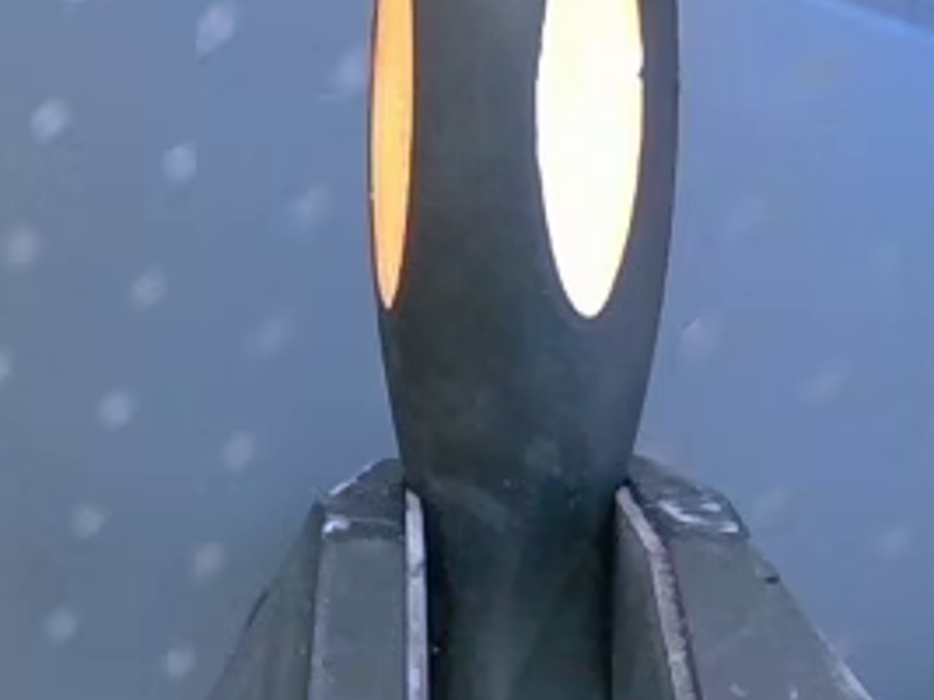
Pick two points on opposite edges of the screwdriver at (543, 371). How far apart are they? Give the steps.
Actual size ≈ 2.2 cm
Edges: (386, 371), (648, 371)
Size in the image = 648 - 386 = 262 px
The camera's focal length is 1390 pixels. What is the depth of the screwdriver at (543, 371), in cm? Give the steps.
Distance from the camera = focal length × actual size / size in the image = 1390 × 2.2 / 262 = 11.7 cm
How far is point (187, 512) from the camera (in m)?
0.264
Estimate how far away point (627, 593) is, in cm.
11.0
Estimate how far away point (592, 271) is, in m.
0.111
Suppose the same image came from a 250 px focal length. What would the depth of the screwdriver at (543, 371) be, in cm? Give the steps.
Distance from the camera = focal length × actual size / size in the image = 250 × 2.2 / 262 = 2.1 cm
